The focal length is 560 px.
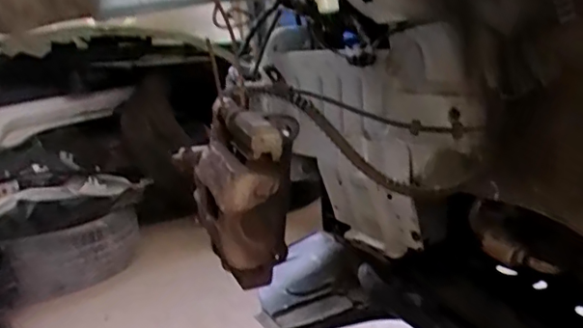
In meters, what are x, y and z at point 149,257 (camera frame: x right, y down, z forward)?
(-0.503, 0.329, 1.985)

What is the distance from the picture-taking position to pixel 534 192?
54.7cm

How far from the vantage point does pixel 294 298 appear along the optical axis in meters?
0.869

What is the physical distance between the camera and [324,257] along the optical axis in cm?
101.6

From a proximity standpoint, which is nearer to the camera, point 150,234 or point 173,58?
point 150,234

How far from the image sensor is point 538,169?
537 millimetres

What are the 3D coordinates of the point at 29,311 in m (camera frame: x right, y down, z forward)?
(-0.763, 0.429, 1.636)

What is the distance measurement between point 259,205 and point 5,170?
160.7 centimetres

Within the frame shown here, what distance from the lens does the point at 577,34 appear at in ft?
1.533

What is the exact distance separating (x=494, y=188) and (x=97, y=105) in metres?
2.030

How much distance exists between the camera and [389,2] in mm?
633

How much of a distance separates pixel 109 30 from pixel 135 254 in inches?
33.17

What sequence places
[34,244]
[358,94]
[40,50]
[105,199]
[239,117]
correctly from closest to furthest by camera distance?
[239,117] → [358,94] → [34,244] → [40,50] → [105,199]

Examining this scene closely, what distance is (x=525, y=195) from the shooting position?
0.554 metres

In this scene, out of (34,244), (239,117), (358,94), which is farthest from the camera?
(34,244)

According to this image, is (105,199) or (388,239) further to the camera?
(105,199)

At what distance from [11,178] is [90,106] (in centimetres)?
54.4

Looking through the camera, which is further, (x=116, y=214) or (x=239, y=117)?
(x=116, y=214)

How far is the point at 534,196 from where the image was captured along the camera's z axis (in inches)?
21.53

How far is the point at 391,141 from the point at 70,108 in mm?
1805

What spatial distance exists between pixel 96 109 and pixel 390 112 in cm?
188.4

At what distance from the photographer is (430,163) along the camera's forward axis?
25.41 inches

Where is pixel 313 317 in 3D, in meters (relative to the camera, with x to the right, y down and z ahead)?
(0.031, 0.221, 0.807)
